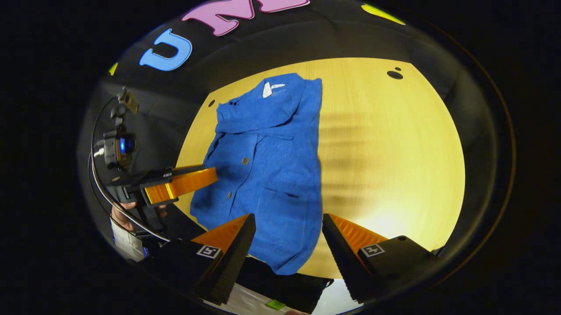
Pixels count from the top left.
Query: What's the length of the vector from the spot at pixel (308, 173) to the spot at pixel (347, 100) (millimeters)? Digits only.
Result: 242
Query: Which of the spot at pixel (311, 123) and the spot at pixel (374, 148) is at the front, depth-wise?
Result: spot at pixel (374, 148)
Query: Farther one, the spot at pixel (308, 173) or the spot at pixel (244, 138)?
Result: spot at pixel (244, 138)
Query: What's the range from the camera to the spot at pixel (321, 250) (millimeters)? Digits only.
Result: 220
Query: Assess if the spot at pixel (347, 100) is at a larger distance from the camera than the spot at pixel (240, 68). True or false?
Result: False
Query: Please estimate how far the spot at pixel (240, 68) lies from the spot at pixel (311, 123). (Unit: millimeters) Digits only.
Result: 518
